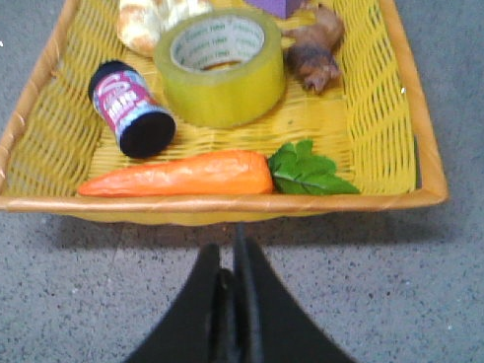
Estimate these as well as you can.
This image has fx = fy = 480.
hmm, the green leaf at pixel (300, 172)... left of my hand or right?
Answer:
right
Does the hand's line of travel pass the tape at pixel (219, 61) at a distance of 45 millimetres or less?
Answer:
yes
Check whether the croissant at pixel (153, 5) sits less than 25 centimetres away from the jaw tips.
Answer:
no
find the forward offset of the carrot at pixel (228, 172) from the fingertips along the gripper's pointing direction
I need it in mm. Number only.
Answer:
208
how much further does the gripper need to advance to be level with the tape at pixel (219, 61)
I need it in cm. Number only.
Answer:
37.2
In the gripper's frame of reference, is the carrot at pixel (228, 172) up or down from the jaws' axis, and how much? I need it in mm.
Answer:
63 down
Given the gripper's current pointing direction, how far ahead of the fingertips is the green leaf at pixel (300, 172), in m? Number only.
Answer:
0.207
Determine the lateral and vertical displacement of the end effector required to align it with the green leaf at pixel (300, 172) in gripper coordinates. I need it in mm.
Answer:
49 right, 62 down
